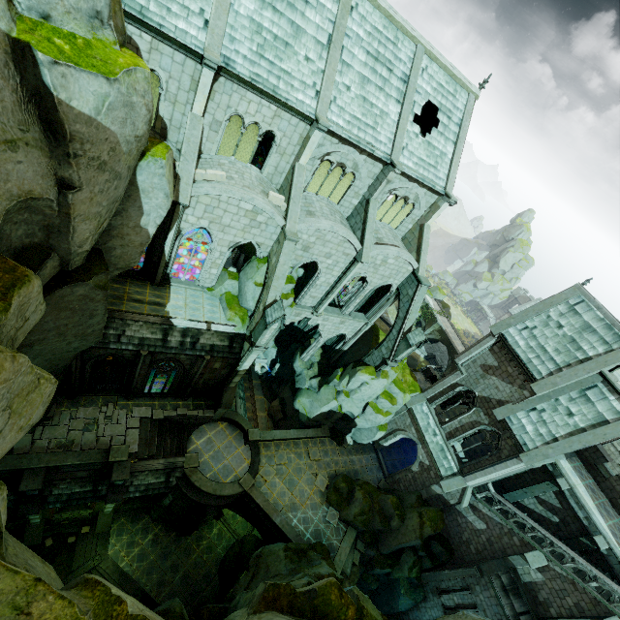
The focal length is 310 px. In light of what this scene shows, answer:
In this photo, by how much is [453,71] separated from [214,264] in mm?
21019

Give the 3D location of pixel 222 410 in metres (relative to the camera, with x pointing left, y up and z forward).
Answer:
(6.55, -7.49, 23.17)

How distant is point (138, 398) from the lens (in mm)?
21422

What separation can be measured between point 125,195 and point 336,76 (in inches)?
548

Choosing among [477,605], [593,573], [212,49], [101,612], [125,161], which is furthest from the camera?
[477,605]

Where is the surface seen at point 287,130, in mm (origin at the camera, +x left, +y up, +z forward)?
(1275, 10063, 17359)

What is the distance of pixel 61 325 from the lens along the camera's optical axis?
35.6ft

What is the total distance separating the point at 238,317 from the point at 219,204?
7.10 m

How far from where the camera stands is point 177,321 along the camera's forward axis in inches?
723

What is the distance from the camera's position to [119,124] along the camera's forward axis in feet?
26.1

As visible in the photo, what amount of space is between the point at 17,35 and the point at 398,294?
933 inches

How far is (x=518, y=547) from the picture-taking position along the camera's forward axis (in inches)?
824

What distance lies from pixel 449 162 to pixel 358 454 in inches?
1034

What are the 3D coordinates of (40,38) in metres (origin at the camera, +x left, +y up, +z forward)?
(5.33, 5.37, 6.12)

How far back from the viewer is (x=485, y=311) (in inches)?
3108

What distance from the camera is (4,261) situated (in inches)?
304

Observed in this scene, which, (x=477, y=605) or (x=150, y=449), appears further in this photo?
(x=477, y=605)

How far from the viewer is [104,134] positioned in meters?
7.77

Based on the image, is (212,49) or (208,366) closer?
(212,49)

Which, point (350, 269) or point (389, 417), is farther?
point (389, 417)

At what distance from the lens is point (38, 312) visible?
8711mm

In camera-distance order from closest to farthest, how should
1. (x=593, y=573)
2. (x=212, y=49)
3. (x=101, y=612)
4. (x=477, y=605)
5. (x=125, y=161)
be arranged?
(x=101, y=612), (x=125, y=161), (x=212, y=49), (x=593, y=573), (x=477, y=605)

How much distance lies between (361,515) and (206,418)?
1419 centimetres
